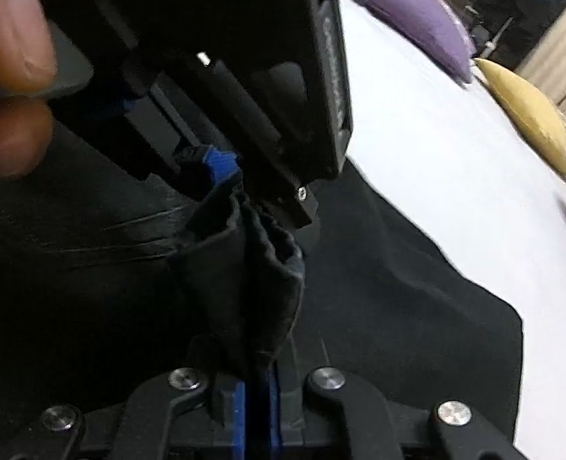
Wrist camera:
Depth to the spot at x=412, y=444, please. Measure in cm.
7.0 centimetres
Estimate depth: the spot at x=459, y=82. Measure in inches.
38.6 inches
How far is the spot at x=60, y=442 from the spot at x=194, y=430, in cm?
2.6 centimetres
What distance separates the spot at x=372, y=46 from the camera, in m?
0.729 metres
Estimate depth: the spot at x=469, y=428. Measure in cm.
6.8 centimetres
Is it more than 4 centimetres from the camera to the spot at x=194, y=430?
yep
